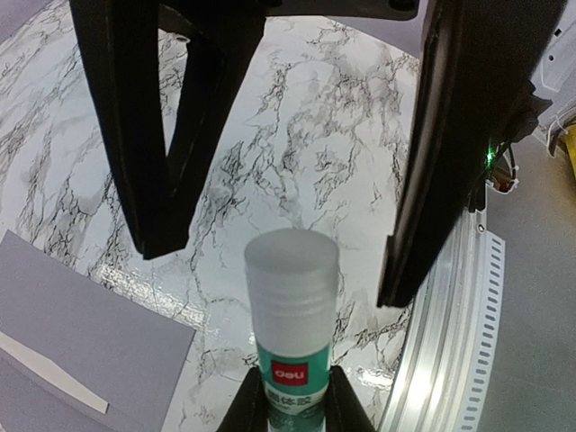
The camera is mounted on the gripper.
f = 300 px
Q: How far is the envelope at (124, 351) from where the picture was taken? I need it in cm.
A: 20.4
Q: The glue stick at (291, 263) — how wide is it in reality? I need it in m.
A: 0.018
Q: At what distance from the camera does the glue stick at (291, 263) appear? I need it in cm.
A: 5.7
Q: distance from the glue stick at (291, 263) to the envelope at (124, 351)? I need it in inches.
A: 8.7
